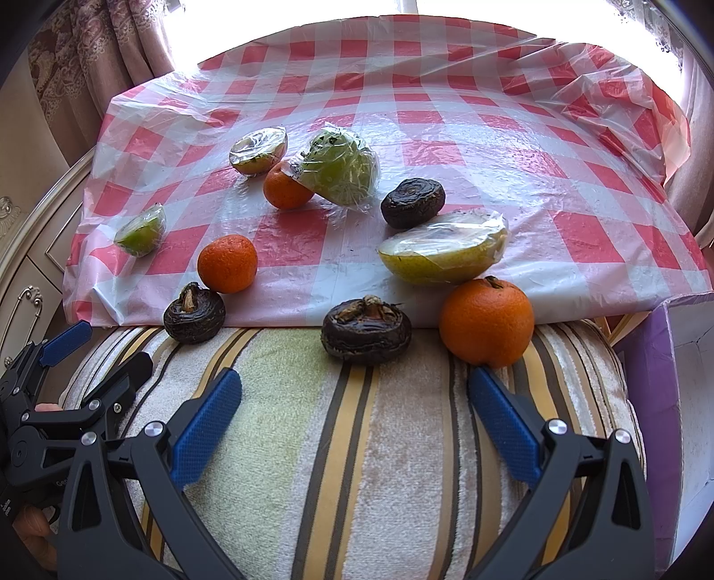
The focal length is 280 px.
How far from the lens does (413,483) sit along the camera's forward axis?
71 millimetres

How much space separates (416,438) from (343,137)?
174mm

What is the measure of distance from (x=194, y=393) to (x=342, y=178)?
151mm

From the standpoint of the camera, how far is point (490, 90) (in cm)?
38.4

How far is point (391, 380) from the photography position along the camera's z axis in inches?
4.23

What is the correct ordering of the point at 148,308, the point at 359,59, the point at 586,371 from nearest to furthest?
the point at 586,371, the point at 148,308, the point at 359,59

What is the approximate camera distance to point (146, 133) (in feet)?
0.988

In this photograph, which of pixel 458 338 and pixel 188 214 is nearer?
pixel 458 338

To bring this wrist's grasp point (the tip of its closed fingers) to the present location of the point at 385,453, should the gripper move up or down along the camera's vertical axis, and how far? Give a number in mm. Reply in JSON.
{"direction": "down", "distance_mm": 17}

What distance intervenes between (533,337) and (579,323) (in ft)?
0.172

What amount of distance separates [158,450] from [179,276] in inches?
6.59

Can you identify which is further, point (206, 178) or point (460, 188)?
point (206, 178)

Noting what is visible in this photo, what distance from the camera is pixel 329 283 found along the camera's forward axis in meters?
0.159

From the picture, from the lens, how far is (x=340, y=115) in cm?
32.8

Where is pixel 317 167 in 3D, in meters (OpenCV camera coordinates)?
(-0.025, -0.081, 0.163)

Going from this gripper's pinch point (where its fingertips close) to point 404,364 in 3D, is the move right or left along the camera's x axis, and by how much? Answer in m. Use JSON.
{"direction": "right", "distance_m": 0.020}

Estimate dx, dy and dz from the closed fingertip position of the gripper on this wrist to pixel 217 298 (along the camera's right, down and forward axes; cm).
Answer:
(-8.3, -3.3, 1.9)

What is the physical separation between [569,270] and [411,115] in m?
0.277

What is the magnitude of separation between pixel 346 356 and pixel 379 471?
48 mm

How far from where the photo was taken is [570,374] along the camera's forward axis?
0.102m

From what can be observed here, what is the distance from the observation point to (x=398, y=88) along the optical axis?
0.404 meters

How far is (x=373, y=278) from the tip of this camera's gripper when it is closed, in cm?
5.3

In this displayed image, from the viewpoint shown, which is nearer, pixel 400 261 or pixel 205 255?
pixel 400 261

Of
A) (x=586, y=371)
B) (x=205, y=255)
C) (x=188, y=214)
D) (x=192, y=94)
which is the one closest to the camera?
(x=586, y=371)

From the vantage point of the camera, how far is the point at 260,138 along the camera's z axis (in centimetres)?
23.6

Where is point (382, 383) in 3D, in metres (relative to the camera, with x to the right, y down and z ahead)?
(0.010, 0.036, 0.106)

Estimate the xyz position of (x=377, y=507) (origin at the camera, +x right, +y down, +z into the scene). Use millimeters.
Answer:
(7, 67, 66)
